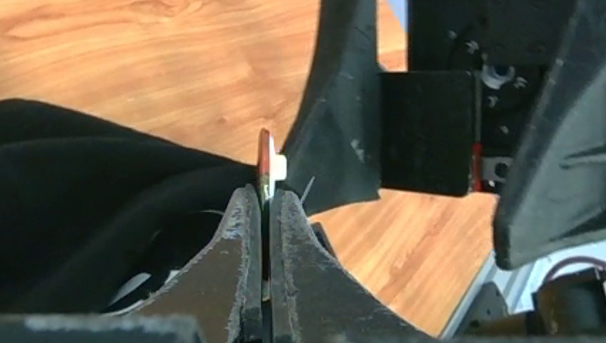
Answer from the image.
Judging by eye, pixel (76, 47) is 0.387 metres from the camera.
Going straight from pixel (445, 34) to pixel (76, 47) covers 0.248 metres.
In terms of distance to the camera, between pixel (581, 94) and pixel (445, 34) the larger belongs to pixel (445, 34).
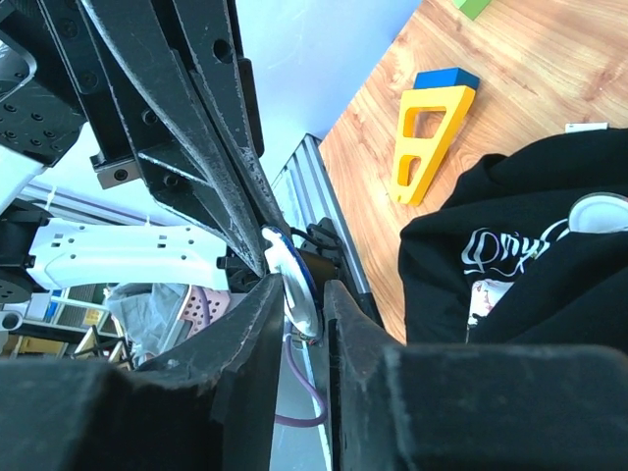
Judging by eye, pixel (78, 225) is 0.442 metres from the camera.
Going straight from pixel (366, 111) to pixel (78, 225) covers 0.393 metres.
In terms of distance to the camera, between pixel (367, 271) and pixel (264, 104) the larger belongs to pixel (264, 104).
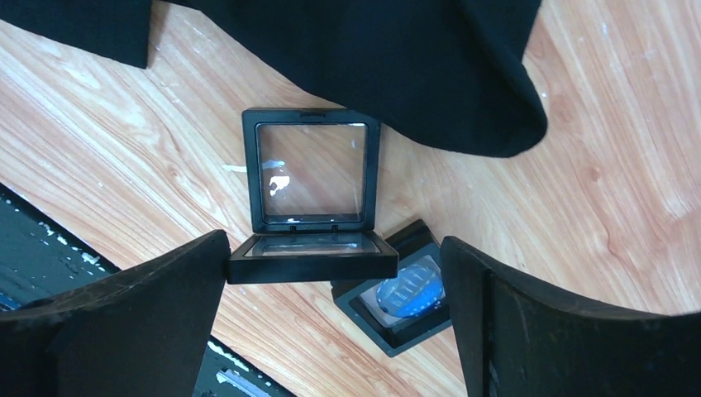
Judging by eye, pixel (121, 192) is 0.197 metres from the camera.
Going straight from pixel (281, 245) to pixel (258, 373) covers 0.144 metres.
In terms of distance to the camera, between pixel (281, 245) and pixel (97, 231) the larger belongs to pixel (97, 231).
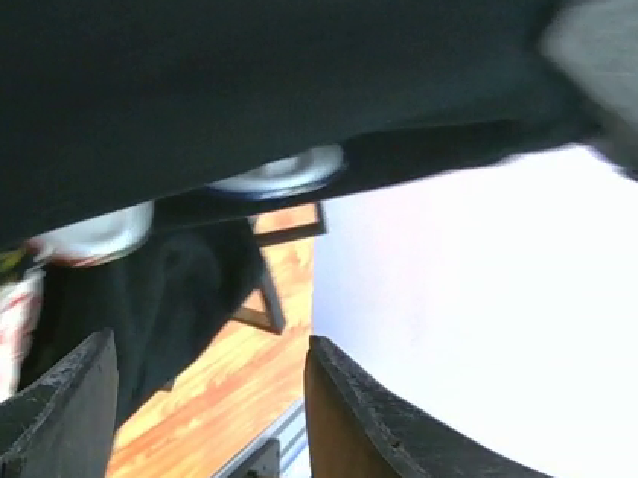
Judging by eye, pixel (551, 469) is 0.799 metres from the camera.
Going straight from pixel (558, 76) to pixel (185, 98) covers 0.093 metres.
In terms of distance to the camera, between pixel (47, 117) and pixel (558, 76) the larger belongs to pixel (558, 76).
